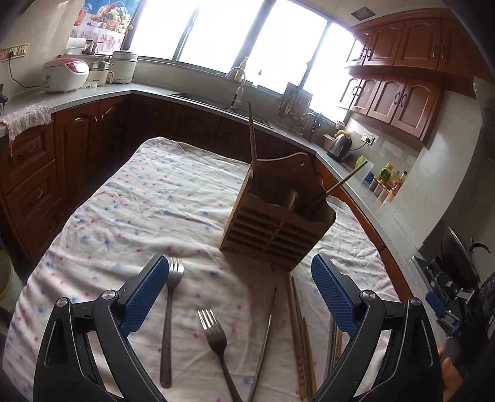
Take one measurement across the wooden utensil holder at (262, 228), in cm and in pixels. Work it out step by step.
Real span ≈ 19.0 cm
Edges: (265, 261), (306, 154)
Span in the image = sqrt((306 - 265)^2 + (261 - 154)^2) = 115 px
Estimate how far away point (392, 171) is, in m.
1.063
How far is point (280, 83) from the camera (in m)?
1.639
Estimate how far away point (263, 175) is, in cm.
29.8
